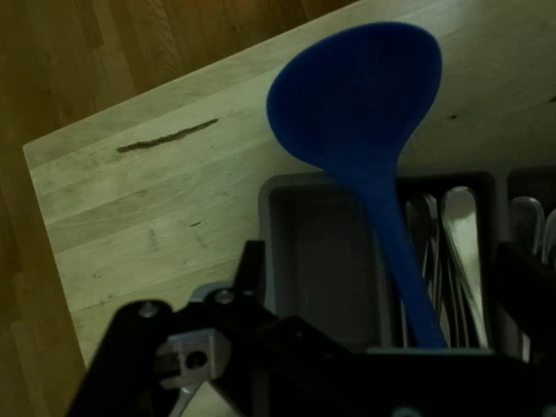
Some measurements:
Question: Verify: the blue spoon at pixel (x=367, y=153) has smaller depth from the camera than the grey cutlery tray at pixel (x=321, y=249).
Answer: Yes

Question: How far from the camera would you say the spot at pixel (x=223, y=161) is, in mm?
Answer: Around 305 mm

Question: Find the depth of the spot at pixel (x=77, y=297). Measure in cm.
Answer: Around 33.4 cm

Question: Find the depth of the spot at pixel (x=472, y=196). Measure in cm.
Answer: Around 23.0 cm

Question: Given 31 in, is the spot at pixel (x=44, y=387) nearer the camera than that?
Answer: No

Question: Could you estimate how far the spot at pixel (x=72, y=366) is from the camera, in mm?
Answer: Around 1418 mm

